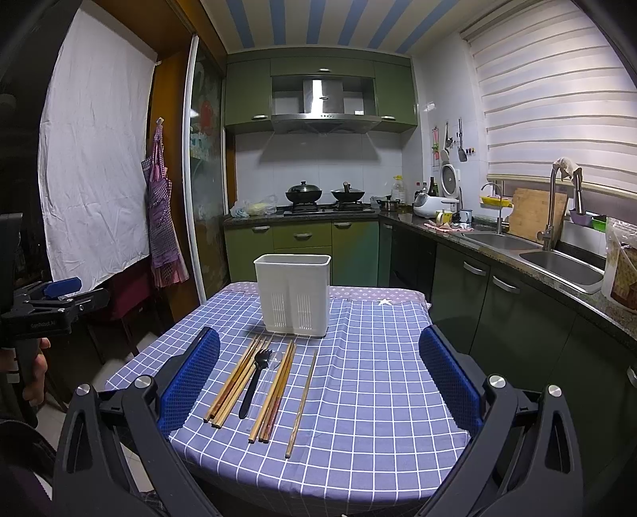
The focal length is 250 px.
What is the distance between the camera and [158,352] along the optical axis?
1.364ft

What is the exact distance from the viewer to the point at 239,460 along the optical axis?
21.6cm

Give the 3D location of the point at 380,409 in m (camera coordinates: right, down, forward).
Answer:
(0.092, 0.210, 0.298)

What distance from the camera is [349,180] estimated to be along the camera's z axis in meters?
2.376

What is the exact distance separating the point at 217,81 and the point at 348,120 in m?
1.200

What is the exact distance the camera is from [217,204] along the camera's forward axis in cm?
184.0

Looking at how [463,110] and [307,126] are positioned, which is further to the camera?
[307,126]

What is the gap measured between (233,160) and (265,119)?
57.6cm

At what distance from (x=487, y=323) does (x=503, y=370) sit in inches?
7.64

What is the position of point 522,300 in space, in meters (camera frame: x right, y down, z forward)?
(0.638, 0.118, 0.553)

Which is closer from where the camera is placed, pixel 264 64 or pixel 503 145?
pixel 503 145

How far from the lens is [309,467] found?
21.3 cm

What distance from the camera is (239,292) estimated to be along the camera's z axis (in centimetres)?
72.6

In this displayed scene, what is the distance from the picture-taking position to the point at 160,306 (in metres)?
1.527

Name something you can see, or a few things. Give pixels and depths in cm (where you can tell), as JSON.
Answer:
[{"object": "double sink", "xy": [557, 259]}, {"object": "white utensil holder", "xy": [294, 292], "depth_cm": 46.7}, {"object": "blue checked cloth", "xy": [370, 382], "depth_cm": 35.5}, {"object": "clear plastic utensil", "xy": [266, 382]}]

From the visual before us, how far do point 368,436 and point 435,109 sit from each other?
2.329m

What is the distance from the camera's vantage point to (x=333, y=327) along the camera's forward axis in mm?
519

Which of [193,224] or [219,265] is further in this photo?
[219,265]
